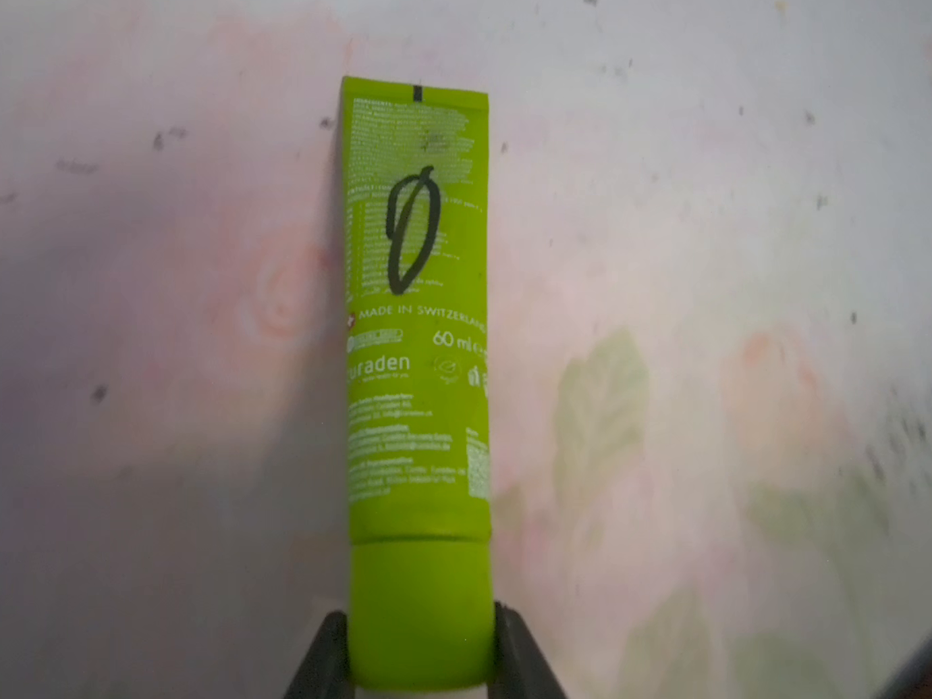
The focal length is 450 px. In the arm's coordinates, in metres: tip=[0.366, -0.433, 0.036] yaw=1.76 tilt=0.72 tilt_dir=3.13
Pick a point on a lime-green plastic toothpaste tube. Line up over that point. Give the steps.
Lime-green plastic toothpaste tube: at (416, 347)
Where the gripper would land: (422, 610)
Offset right in the image ≈ -0.003 m
Offset up in the image ≈ 0.050 m
Image right, in the arm's axes = (cos(yaw), sin(yaw)) = (cos(1.76), sin(1.76)) = (-0.188, 0.982)
Image up, in the arm's axes = (-sin(yaw), cos(yaw)) = (-0.982, -0.188)
Move = offset right * image right + offset up * image up = -0.003 * (-0.188, 0.982) + 0.050 * (-0.982, -0.188) = (-0.049, -0.012) m
Target = tip + move = (0.366, -0.433) + (-0.049, -0.012) = (0.317, -0.445) m
Length of the move = sqrt((-0.049)^2 + (-0.012)^2) = 0.050 m
Lined up before moving (within 0.02 m)? 0.050 >= 0.02, so no
